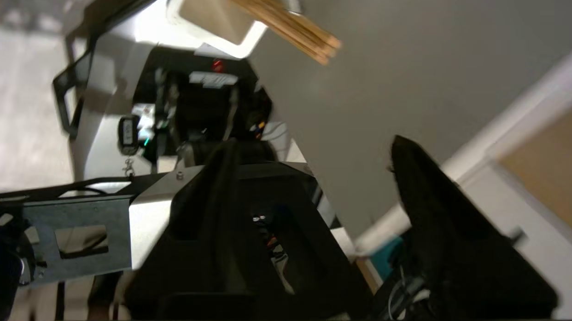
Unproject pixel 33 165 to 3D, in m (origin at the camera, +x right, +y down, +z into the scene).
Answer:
(-0.815, 0.016, 0.967)

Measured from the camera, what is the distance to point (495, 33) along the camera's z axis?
0.514 feet

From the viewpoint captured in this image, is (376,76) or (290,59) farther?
(290,59)

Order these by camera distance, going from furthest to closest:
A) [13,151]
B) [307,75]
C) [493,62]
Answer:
[13,151] > [307,75] > [493,62]

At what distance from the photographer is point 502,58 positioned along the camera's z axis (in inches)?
6.06

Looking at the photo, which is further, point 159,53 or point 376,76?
point 159,53

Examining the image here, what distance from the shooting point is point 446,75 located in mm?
168

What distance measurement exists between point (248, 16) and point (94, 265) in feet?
1.307

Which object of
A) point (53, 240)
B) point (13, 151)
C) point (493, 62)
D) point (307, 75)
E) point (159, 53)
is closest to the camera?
point (493, 62)

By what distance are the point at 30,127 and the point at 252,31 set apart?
93.7cm

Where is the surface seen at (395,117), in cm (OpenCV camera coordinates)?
(6.8, -2.7, 18.8)

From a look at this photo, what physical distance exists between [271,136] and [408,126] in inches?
27.16

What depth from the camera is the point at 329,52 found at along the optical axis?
0.739 feet

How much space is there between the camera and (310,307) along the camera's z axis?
1.014ft

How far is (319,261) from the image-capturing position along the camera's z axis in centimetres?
37.0

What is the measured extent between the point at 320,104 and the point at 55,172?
44.39 inches

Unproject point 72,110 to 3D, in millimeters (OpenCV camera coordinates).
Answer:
(-462, -108, 649)

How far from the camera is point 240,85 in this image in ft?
2.317

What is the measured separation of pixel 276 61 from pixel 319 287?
0.806ft

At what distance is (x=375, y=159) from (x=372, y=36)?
3.48 inches

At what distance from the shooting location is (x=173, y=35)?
1.886ft

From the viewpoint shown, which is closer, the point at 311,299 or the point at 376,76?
the point at 376,76

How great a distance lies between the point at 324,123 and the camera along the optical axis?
23.3 centimetres
